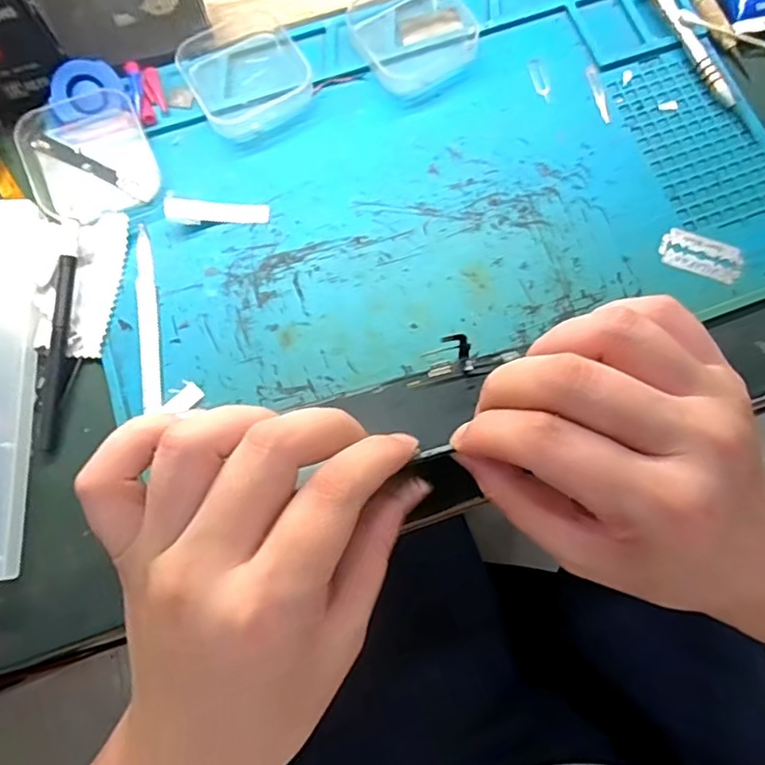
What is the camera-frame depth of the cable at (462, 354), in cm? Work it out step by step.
Opposite edges: (449, 334), (471, 373)
Real span across the view ≈ 2.2 cm
Span in pixels = √((471 − 449)² + (373 − 334)²) = 45 px
Focal length ≈ 590 px
Distance from the camera = focal length × real span ÷ span in pixels = 590 × 2.2 ÷ 45 = 28.8 cm
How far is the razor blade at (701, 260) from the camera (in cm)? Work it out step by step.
Opposite edges: (660, 243), (742, 269)
Real span across the view ≈ 4.5 cm
Span in pixels = √((742 − 660)² + (269 − 243)²) = 86 px
Distance from the camera = focal length × real span ÷ span in pixels = 590 × 4.5 ÷ 86 = 30.9 cm
